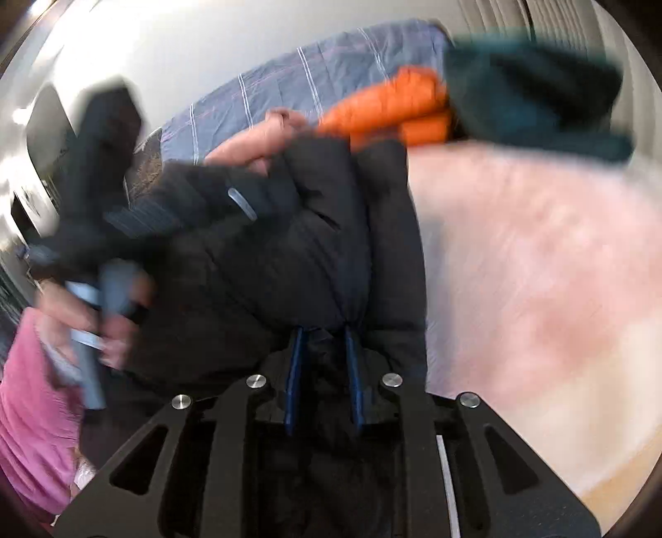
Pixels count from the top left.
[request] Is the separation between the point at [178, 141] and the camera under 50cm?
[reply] no
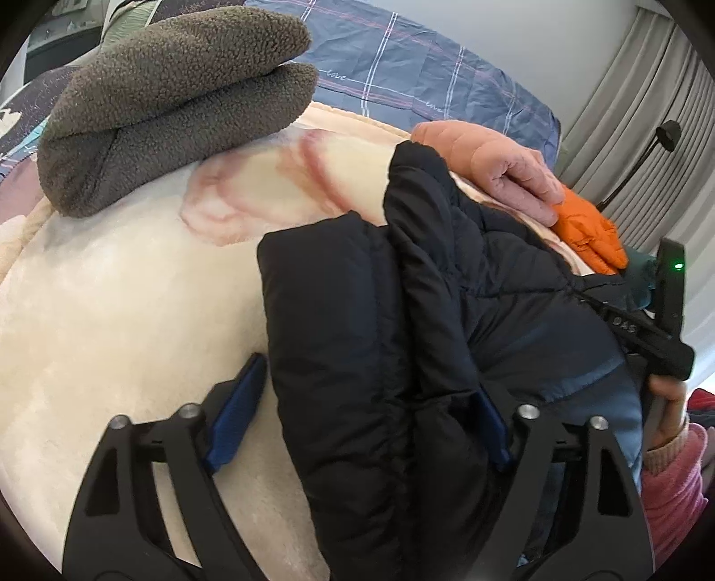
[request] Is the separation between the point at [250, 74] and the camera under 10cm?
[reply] no
